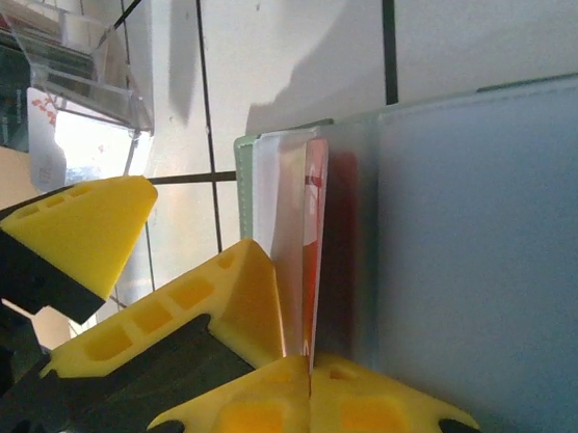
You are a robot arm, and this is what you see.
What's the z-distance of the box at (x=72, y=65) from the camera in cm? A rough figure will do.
24 centimeters
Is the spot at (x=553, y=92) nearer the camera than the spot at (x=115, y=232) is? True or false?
true
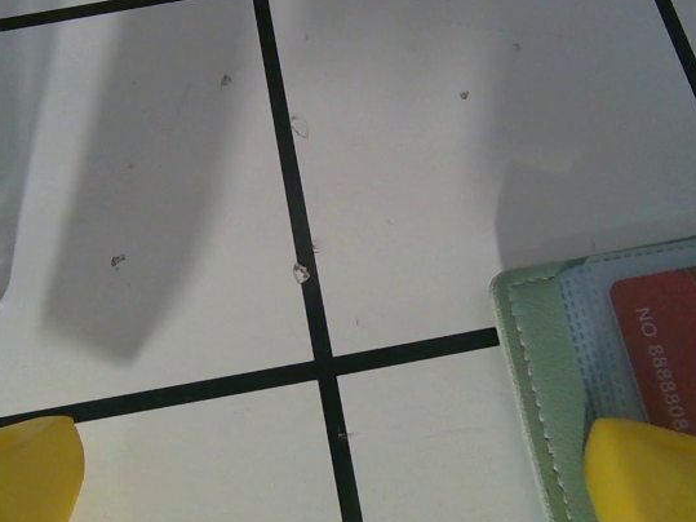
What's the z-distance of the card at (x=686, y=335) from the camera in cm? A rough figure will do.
10 centimeters
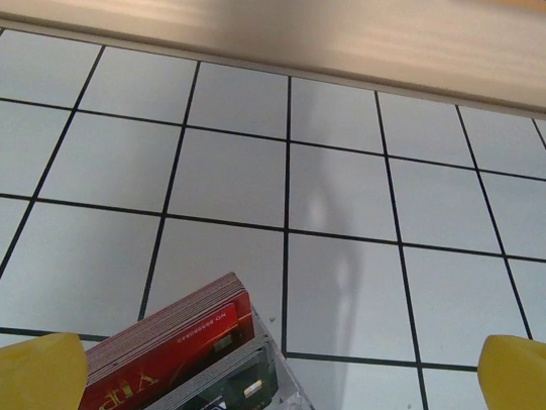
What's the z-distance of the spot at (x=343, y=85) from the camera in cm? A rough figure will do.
45 centimeters
